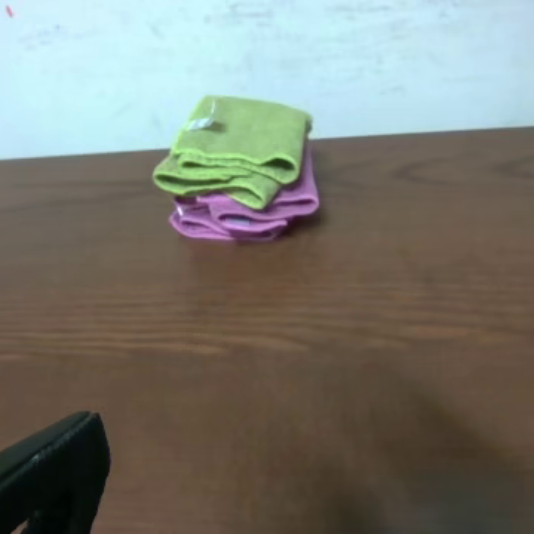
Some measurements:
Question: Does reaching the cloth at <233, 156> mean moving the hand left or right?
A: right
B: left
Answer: B

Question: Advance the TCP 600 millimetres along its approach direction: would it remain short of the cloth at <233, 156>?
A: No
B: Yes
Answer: A

